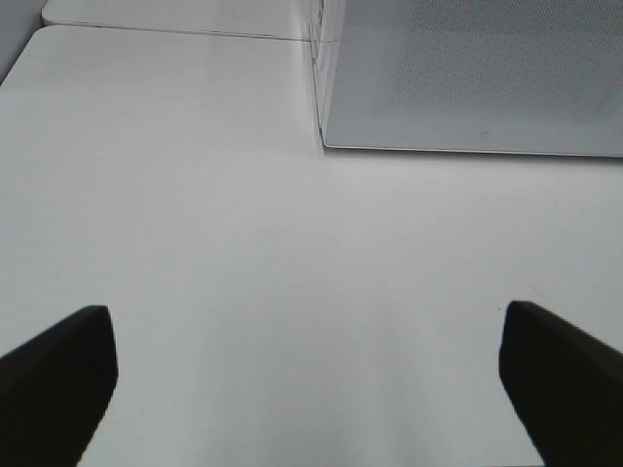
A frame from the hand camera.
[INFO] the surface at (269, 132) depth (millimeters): 517
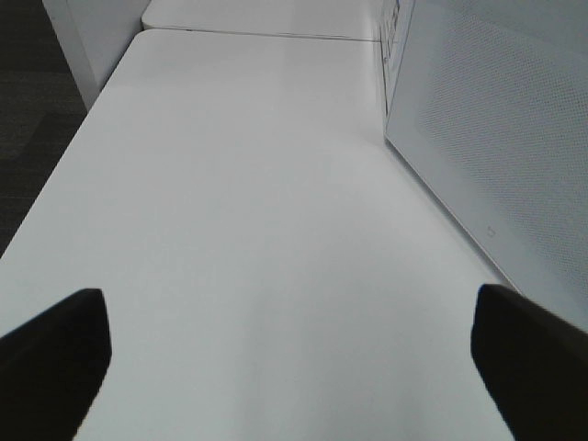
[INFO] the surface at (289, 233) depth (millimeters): 434
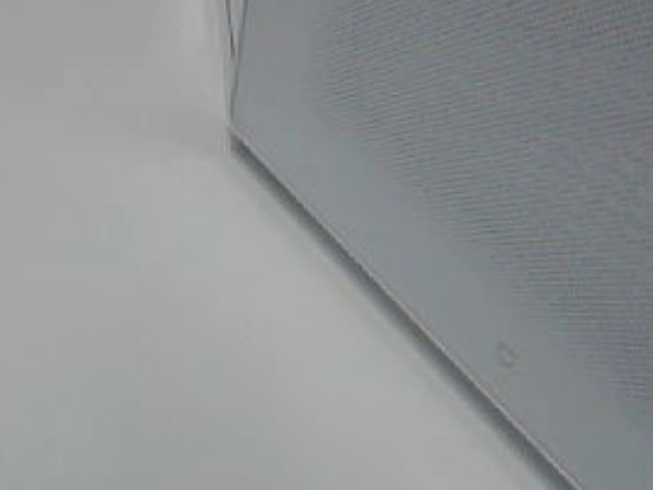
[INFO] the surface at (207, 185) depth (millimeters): 488
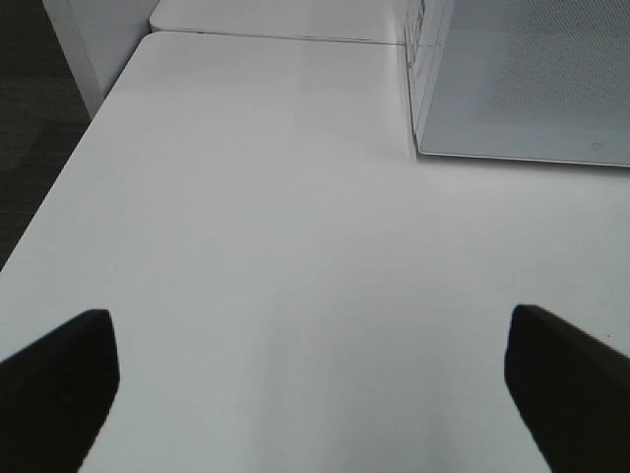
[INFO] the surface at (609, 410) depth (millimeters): 85
